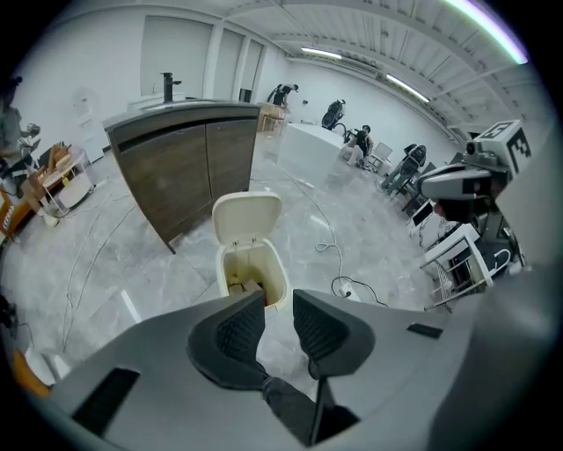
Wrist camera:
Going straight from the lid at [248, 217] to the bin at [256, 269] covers 386 mm.
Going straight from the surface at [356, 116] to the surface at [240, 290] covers 5388 mm.
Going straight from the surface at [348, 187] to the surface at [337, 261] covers 1508 mm.
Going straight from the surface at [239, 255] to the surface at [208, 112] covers 616 mm.
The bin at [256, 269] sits 656 mm from the camera.
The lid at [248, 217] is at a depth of 362 mm.
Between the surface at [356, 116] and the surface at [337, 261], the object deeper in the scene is the surface at [356, 116].
